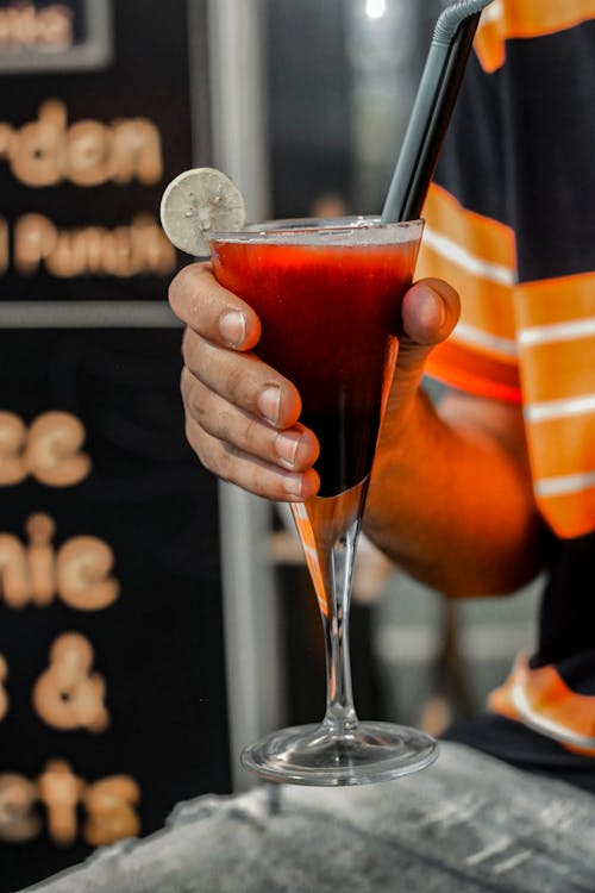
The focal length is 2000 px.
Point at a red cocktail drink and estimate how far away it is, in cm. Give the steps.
Location: (344, 413)
Endpoints: (320, 223), (344, 780)
Size in pixels = sqrt((344 - 320)**2 + (780 - 223)**2) = 558 px
Actual size ~ 20.0 cm
Depth = focal length * actual size / size in pixels = 2000 * 20.0 / 558 = 71.7 cm
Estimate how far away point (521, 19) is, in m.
0.983
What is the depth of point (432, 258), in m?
1.038
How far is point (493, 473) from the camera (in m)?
1.012
